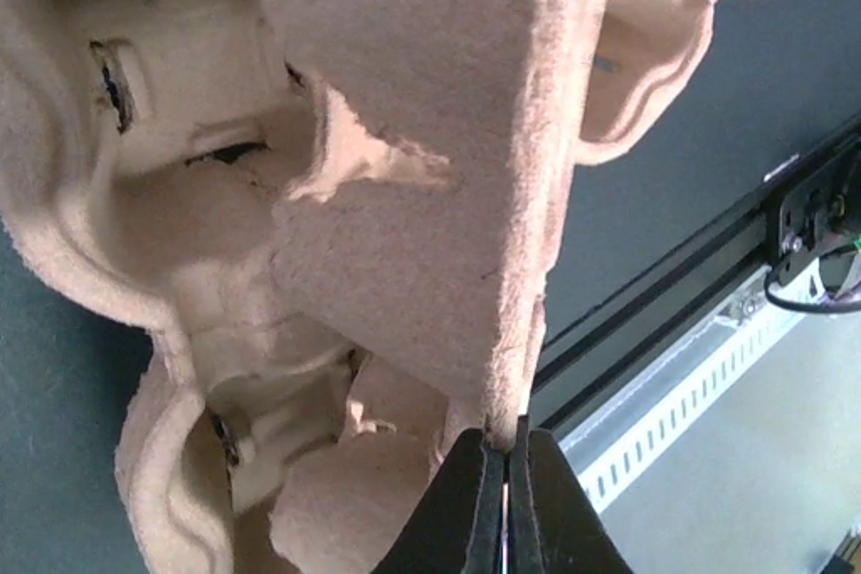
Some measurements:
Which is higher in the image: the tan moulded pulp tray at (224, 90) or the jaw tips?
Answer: The tan moulded pulp tray at (224, 90) is higher in the image.
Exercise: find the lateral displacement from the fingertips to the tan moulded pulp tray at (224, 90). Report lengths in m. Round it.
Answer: Around 0.07 metres to the left.
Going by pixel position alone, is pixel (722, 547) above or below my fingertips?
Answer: Pixel (722, 547) appears below the fingertips in the image.
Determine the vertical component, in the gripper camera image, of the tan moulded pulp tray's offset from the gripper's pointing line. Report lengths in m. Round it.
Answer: Target offset 0.03 metres up.
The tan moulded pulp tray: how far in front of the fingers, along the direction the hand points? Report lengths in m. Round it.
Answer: Still 0.09 metres.
